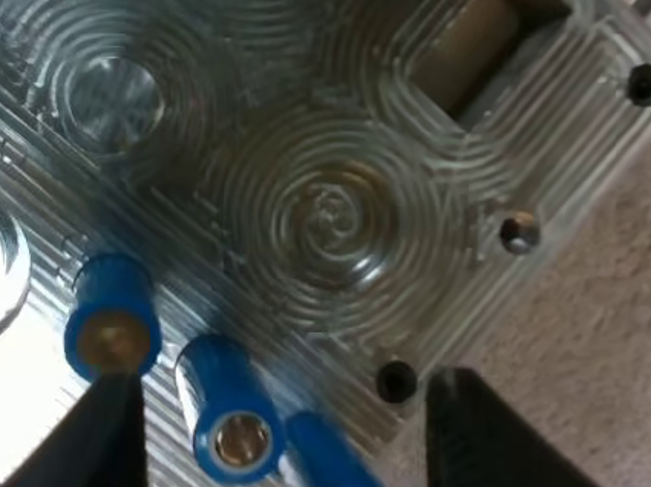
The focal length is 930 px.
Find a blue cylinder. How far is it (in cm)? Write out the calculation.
Pixel: (112, 336)
Opposite edges: (68, 321), (154, 310)
Apparent size = sqrt((154 - 68)^2 + (321 - 310)^2) = 87 px
True size: about 1.6 cm
Depth = focal length * true size / apparent size = 930 * 1.6 / 87 = 17.1 cm
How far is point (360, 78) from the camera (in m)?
0.221
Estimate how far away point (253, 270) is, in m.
0.221
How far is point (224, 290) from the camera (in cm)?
22.1
